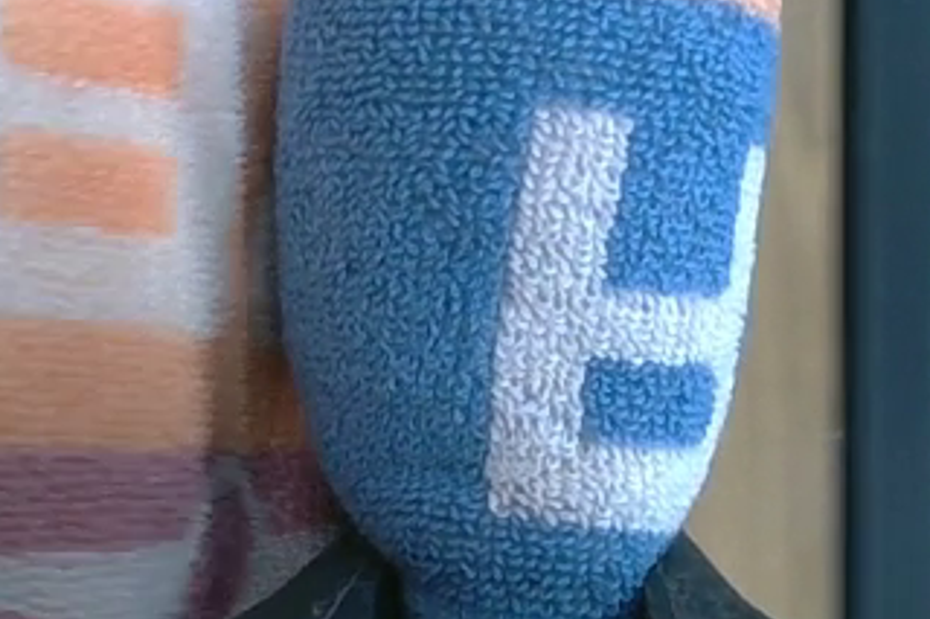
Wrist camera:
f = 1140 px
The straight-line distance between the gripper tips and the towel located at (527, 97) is 2.5in.
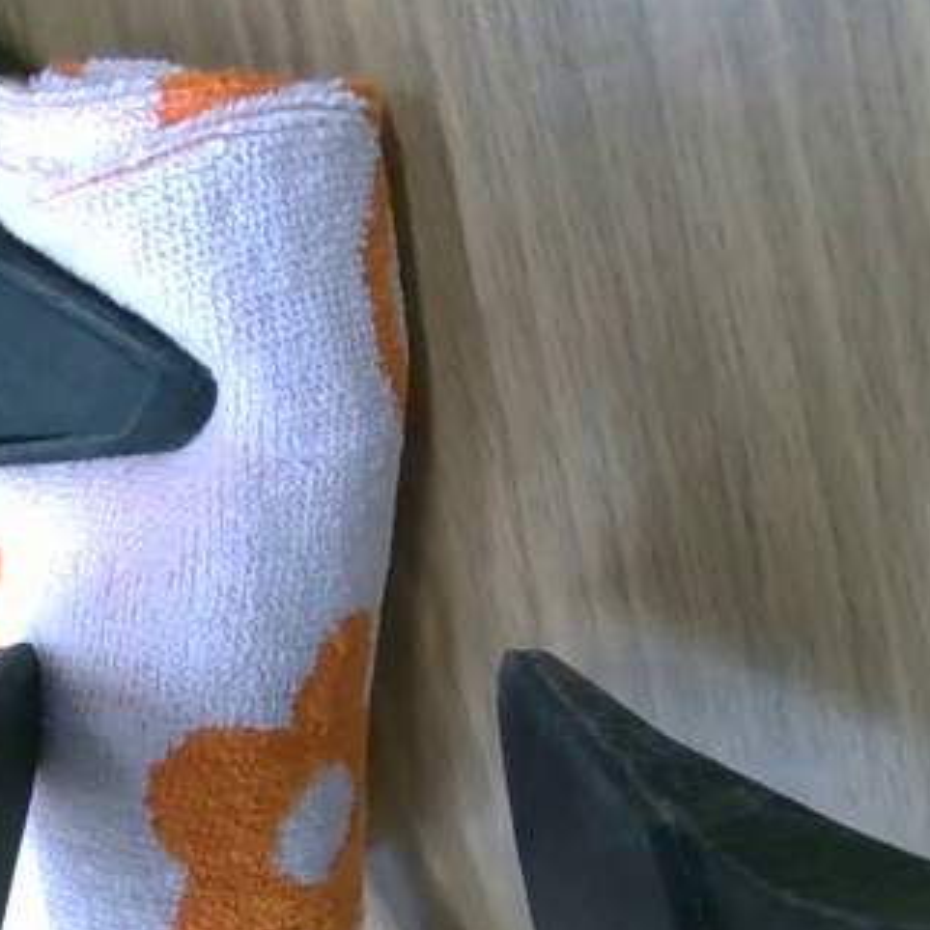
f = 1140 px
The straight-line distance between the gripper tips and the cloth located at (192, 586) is 0.6in.
